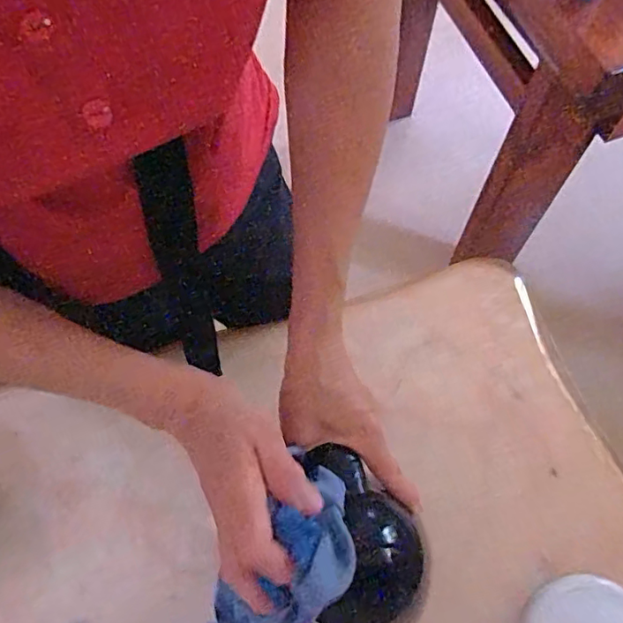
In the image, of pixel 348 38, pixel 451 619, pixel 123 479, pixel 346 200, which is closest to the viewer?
pixel 348 38

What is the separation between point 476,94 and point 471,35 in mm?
100

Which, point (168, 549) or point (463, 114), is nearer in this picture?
point (168, 549)

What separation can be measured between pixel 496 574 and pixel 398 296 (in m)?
0.331

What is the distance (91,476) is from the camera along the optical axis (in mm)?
585

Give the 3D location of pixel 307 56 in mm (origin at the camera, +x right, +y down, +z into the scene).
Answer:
(-1, -144, 322)

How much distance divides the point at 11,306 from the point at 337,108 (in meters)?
0.228

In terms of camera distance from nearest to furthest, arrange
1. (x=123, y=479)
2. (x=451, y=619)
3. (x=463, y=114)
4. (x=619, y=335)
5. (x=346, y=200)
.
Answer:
(x=346, y=200) < (x=451, y=619) < (x=123, y=479) < (x=463, y=114) < (x=619, y=335)

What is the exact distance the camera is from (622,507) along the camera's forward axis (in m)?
0.539

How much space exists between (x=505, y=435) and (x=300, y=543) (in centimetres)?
37.2

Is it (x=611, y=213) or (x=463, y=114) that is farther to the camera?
(x=611, y=213)

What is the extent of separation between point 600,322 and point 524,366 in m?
1.507

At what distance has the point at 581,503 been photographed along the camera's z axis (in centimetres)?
54.8

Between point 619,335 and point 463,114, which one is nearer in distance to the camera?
point 463,114

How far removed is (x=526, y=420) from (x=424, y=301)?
0.185 m

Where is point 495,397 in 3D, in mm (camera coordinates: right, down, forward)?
(215, 101, 618)

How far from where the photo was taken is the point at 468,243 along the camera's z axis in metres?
1.190

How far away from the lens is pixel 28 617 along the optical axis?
0.512m

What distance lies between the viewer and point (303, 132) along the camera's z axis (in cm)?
34.2

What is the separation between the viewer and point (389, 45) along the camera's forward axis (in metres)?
0.308

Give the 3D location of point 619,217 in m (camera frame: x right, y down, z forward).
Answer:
(1.140, -0.341, 1.999)

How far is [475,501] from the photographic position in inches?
22.29

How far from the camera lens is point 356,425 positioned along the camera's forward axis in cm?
36.3
